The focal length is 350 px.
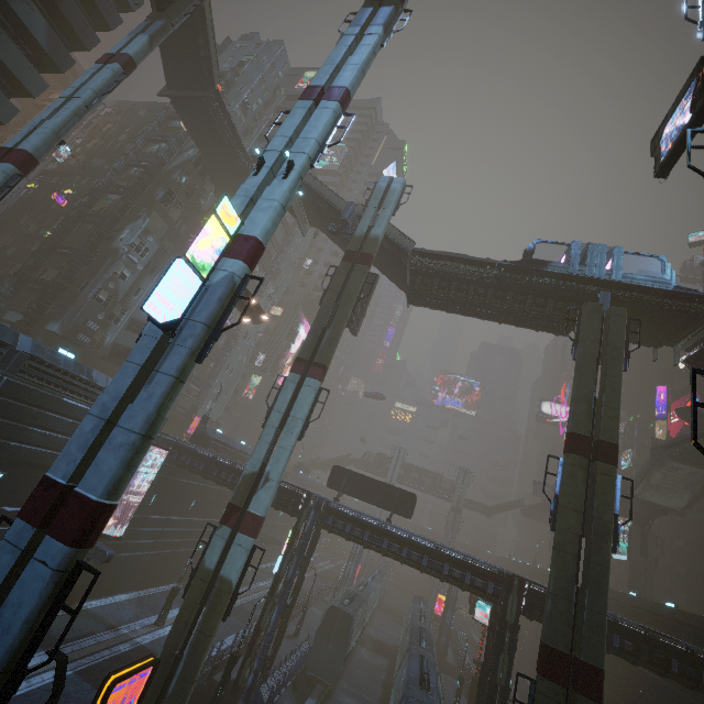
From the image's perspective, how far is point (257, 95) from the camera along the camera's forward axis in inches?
1724

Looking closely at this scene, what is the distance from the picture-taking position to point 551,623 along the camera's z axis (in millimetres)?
14367

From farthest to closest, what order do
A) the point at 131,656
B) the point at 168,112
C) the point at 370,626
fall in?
the point at 370,626
the point at 168,112
the point at 131,656

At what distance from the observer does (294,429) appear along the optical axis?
20.2 meters

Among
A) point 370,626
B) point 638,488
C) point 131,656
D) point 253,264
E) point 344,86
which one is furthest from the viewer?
point 370,626

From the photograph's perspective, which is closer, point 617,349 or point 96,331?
point 617,349

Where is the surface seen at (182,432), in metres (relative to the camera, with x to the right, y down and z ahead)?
(-21.94, 10.44, 45.44)

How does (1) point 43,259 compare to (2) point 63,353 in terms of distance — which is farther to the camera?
(1) point 43,259

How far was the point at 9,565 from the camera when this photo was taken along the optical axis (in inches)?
335

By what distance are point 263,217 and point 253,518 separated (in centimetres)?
1478

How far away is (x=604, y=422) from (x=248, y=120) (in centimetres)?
4824

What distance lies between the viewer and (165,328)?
33.9ft

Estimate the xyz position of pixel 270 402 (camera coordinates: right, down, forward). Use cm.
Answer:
(-1534, 937, 6588)

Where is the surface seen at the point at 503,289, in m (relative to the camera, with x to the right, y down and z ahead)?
(10.68, -4.39, 24.86)

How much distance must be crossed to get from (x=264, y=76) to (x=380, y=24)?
3432 centimetres

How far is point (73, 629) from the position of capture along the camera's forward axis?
2136 centimetres

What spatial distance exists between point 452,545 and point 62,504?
72825mm

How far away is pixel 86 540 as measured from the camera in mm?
8695

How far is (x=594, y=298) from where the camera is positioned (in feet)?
73.3

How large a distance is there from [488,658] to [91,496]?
24.0 metres

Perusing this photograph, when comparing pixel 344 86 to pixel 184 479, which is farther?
pixel 184 479

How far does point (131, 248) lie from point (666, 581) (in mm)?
72280

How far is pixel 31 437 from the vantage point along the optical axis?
18844mm
